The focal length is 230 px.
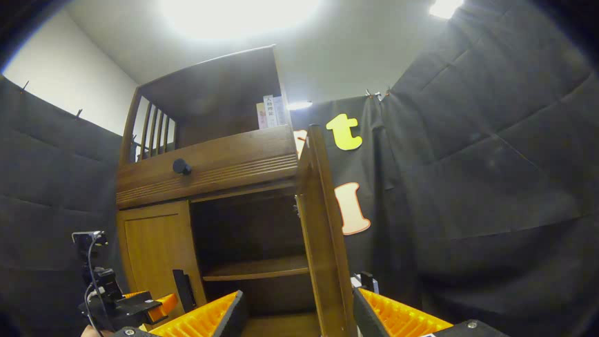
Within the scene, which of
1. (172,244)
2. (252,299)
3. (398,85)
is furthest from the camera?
(398,85)

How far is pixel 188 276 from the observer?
41.1 cm

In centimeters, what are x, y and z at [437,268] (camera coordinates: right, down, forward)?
(58.3, 45.1, 70.4)

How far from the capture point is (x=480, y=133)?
22.06 inches

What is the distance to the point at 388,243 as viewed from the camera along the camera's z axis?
1061 millimetres

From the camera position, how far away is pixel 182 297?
382 mm

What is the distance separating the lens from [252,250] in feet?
2.23

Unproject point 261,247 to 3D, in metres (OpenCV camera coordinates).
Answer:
(-0.125, 0.295, 0.682)

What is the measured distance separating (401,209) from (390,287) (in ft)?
1.66

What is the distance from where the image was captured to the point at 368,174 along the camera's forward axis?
118.1 cm

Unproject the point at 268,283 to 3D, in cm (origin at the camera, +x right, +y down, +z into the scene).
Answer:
(-11.0, 45.0, 66.8)

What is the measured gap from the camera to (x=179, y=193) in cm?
47.2

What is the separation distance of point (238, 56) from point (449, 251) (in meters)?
1.12

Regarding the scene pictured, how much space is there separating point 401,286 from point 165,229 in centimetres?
113.7

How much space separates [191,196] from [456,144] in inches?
34.96

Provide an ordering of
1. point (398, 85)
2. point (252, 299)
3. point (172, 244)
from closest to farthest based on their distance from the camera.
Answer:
point (172, 244) → point (252, 299) → point (398, 85)

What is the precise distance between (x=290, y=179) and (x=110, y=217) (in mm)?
1199

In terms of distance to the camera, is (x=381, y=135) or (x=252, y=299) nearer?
(x=252, y=299)

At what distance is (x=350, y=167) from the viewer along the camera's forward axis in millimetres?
1221

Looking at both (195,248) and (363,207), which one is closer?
(195,248)

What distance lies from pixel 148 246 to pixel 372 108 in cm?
137.6

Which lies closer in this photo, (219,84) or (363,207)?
(219,84)

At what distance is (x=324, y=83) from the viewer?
1.66 meters
